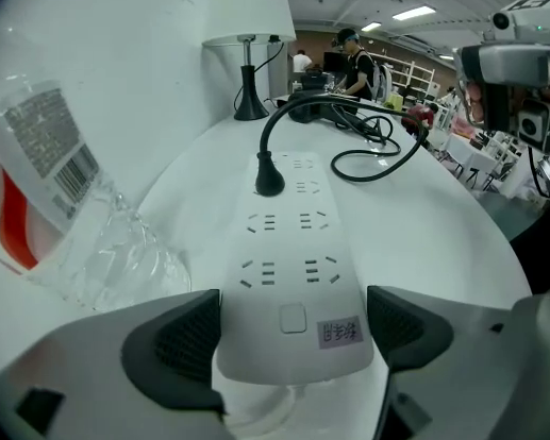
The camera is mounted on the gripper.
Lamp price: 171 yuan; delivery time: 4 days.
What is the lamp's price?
The lamp's price is 171 yuan.
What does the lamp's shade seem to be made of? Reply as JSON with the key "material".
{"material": "fabric"}
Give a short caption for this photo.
Gripper reaching for a power strip
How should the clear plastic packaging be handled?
Grip it gently, since it is thin and crumples easily.
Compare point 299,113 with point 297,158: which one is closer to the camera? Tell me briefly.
Of point 299,113 and point 297,158, the one in front from the camera's view is point 297,158.
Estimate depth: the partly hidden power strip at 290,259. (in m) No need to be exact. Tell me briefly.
From the lens, the partly hidden power strip at 290,259 is about 0.11m away.
